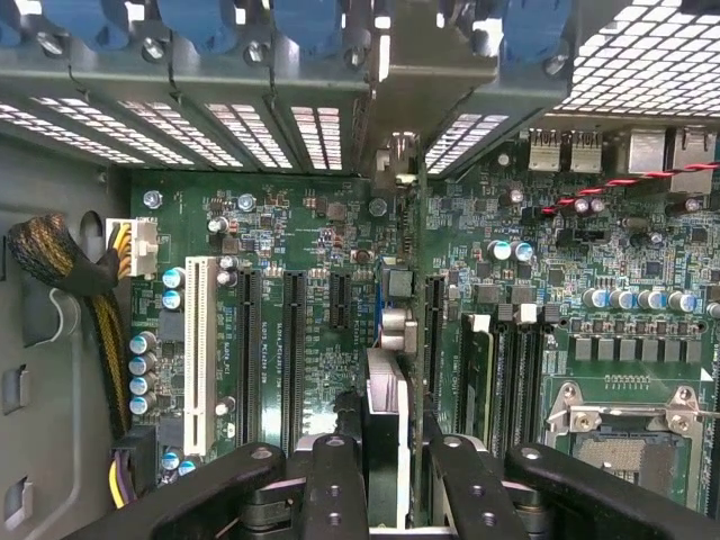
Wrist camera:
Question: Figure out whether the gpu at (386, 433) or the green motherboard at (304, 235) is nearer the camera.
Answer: gpu

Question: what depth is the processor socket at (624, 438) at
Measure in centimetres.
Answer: 21

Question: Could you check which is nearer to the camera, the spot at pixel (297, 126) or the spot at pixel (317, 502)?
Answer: spot at pixel (317, 502)

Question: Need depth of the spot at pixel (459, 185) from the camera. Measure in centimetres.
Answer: 20

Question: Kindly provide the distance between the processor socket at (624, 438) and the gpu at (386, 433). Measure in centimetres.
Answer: 15

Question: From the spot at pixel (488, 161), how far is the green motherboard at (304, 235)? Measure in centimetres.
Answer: 9

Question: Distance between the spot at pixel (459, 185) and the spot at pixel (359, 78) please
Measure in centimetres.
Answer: 12

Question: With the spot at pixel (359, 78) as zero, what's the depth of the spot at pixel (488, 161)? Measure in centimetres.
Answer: 11

